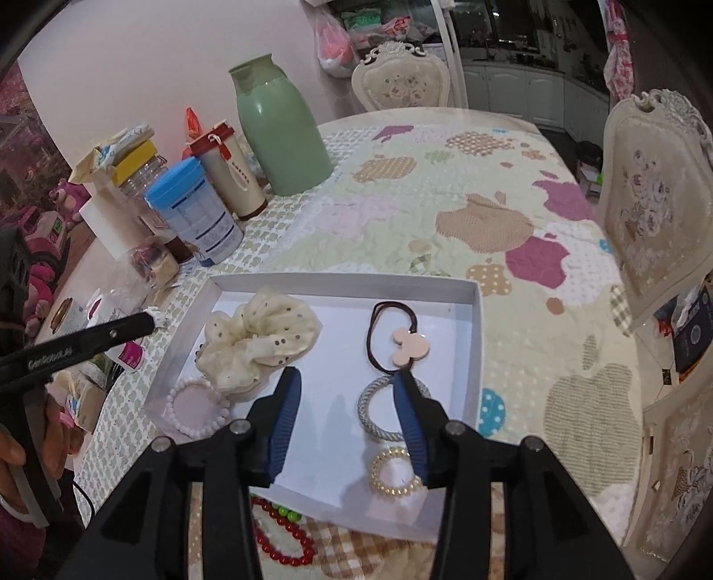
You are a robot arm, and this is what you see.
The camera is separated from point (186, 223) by 36 centimetres.
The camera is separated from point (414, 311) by 26 centimetres.
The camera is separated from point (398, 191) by 39 centimetres.
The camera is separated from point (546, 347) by 19 centimetres.
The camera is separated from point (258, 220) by 47 centimetres.
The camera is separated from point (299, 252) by 37 centimetres.
